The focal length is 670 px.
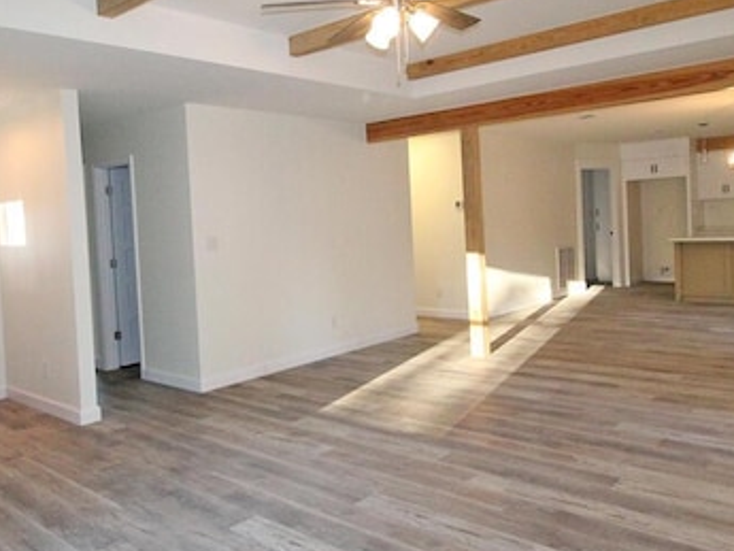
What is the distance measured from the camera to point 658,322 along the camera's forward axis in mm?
8094

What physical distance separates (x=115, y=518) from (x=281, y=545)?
0.92 metres

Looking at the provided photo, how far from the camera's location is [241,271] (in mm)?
5959

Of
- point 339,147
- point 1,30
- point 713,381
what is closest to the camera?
point 1,30

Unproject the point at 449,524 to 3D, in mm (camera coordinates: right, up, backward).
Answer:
(374, -1137, -3093)

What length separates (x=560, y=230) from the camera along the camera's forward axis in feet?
35.3

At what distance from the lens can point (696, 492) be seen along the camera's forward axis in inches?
132

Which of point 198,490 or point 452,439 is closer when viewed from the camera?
point 198,490

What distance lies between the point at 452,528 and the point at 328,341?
155 inches

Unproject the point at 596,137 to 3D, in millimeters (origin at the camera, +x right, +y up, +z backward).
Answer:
(3472, 2104, -10369)

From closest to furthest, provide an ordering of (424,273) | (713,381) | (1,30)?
(1,30)
(713,381)
(424,273)

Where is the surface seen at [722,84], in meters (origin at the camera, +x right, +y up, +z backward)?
(2.60, 1.41, -5.06)

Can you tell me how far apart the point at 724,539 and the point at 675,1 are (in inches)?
126

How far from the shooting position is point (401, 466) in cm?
381

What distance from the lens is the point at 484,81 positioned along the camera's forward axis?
5478 mm

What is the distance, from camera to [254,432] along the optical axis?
451 cm

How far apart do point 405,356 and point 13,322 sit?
3610 mm

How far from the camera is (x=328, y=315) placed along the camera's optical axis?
22.6ft

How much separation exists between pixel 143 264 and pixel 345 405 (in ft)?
7.96

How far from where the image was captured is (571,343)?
705 cm

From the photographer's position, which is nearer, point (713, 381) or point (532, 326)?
point (713, 381)

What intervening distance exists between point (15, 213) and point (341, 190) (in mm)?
3127

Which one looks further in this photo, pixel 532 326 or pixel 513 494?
pixel 532 326
